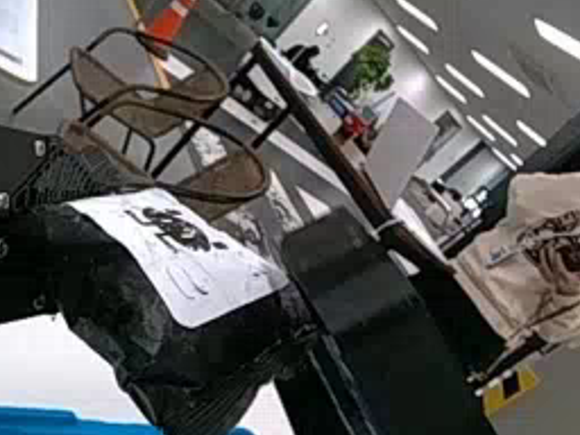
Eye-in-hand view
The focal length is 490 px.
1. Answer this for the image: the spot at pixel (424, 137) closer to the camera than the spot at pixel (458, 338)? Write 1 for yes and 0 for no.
1
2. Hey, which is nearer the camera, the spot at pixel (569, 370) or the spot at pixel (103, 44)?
the spot at pixel (569, 370)
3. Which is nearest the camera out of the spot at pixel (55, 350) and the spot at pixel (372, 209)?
the spot at pixel (55, 350)
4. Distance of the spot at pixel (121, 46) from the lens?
13.5 ft
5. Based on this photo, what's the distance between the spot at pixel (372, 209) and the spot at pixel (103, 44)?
11.0 ft
